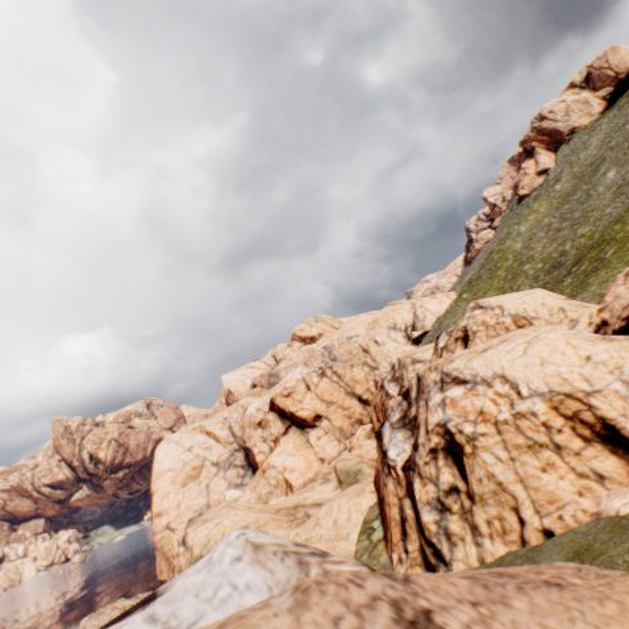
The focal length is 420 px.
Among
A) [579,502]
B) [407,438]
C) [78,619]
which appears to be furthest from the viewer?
[78,619]

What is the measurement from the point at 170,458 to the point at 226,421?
38.6 feet

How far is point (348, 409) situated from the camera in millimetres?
68963

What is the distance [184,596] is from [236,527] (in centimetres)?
2627

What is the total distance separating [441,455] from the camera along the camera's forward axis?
1705 cm

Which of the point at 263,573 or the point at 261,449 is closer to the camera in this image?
the point at 263,573

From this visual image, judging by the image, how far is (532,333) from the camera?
17.9m

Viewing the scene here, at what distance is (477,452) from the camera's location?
1579 cm

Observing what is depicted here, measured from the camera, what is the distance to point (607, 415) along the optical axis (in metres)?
13.7

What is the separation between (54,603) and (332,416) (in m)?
64.2

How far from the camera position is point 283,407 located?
7009cm

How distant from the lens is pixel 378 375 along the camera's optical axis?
58.6 meters

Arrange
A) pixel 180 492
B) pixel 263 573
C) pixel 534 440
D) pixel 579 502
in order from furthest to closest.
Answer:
pixel 180 492 > pixel 534 440 > pixel 579 502 > pixel 263 573

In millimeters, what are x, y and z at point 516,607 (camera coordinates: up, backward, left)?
(-3559, -5561, -2432)

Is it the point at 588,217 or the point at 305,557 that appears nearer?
the point at 305,557

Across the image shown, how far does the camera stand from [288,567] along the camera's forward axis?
8122mm

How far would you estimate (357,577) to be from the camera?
529cm

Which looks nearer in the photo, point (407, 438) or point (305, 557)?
point (305, 557)

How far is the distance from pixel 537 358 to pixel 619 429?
3.50m

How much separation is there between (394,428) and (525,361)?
311 inches

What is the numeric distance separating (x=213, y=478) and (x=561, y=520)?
6910 centimetres

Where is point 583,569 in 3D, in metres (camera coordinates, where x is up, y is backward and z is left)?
(-4.05, -7.33, -4.26)

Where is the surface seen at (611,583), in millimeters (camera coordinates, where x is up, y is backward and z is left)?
(-3687, -6350, -4047)
